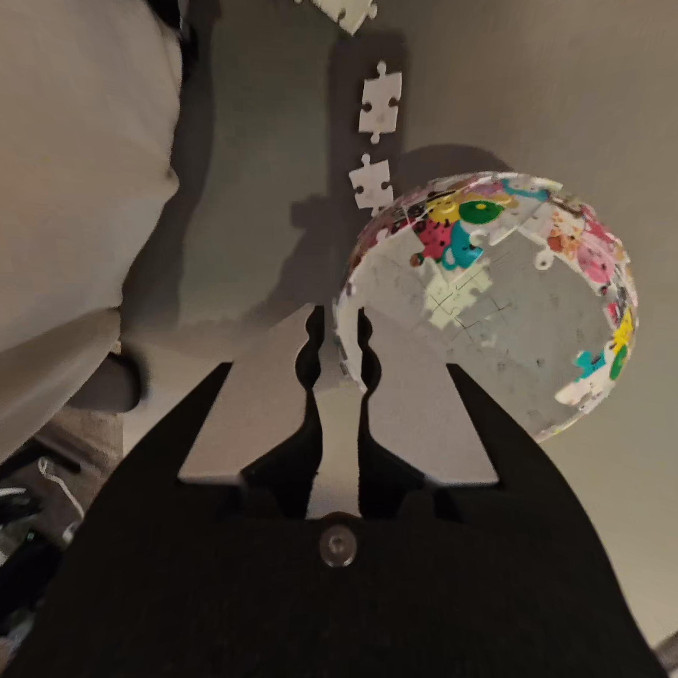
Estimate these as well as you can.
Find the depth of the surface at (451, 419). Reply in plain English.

The depth is 76 millimetres.

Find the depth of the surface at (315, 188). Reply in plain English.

The depth is 225 millimetres.

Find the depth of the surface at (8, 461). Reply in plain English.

The depth is 1760 millimetres.

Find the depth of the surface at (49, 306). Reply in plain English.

The depth is 207 millimetres.

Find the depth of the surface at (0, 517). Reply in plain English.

The depth is 2171 millimetres.

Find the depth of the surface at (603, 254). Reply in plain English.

The depth is 96 millimetres.

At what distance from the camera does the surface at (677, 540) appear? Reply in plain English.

223 millimetres, roughly.

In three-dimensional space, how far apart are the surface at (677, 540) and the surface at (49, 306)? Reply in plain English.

That's roughly 476 millimetres.

